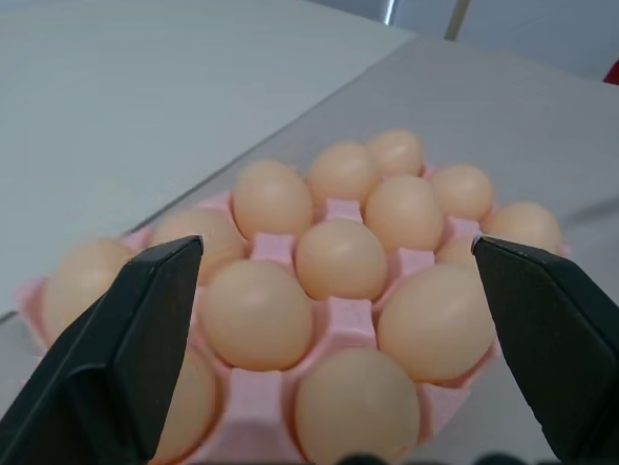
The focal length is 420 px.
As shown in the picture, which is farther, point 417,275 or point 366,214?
point 366,214

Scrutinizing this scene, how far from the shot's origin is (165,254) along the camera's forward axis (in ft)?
0.27

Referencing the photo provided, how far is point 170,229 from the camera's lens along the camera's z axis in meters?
0.16

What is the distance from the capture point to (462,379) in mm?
153

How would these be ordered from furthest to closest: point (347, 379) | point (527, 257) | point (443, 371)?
1. point (443, 371)
2. point (347, 379)
3. point (527, 257)

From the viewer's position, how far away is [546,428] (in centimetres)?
7.6

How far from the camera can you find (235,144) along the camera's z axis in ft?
0.97

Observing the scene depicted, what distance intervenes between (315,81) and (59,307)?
1.095 ft

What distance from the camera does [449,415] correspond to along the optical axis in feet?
0.45

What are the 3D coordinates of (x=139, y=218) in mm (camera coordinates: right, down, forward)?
(-93, -8, 223)

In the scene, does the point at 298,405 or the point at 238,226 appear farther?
the point at 238,226

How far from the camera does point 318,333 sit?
0.503ft

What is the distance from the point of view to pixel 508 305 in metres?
0.09

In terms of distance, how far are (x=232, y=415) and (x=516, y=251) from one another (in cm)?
9.3

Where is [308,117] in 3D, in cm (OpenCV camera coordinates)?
(-0.1, -9.7, 34.5)

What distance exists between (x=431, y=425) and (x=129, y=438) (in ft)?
0.33

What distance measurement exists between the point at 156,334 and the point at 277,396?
7.1 cm

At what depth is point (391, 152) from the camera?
0.24 m

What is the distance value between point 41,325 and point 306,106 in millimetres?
275

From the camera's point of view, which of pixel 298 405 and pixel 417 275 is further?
pixel 417 275

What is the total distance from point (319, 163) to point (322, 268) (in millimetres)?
79

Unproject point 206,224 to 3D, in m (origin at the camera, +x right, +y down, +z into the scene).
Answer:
(-0.041, -0.003, 0.164)

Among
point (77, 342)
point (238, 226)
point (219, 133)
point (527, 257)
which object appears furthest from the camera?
point (219, 133)
